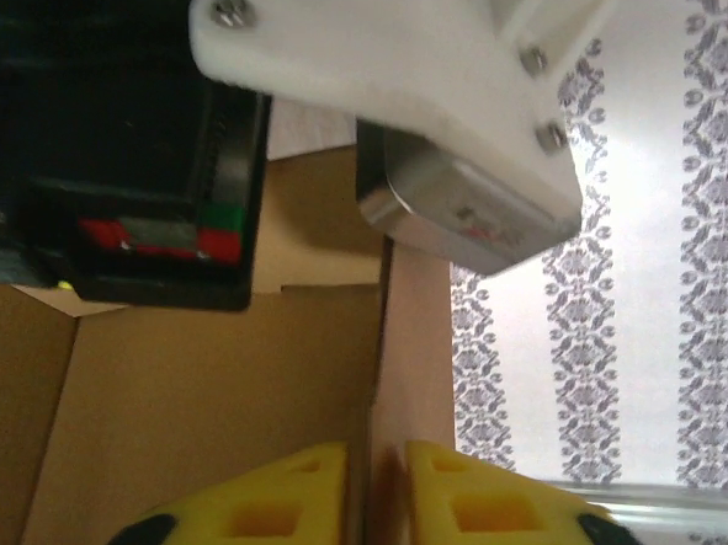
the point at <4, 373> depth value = 0.172 metres.
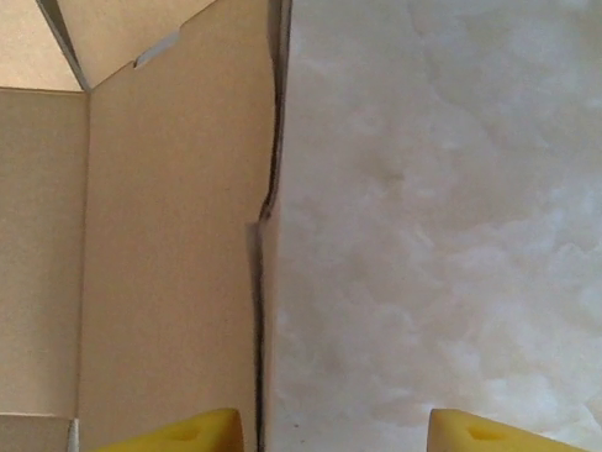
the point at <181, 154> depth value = 0.228 metres.
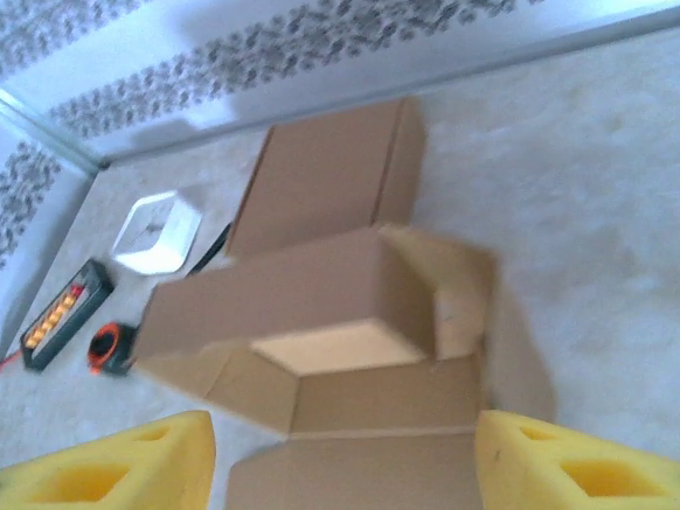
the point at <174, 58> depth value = 0.546 metres.
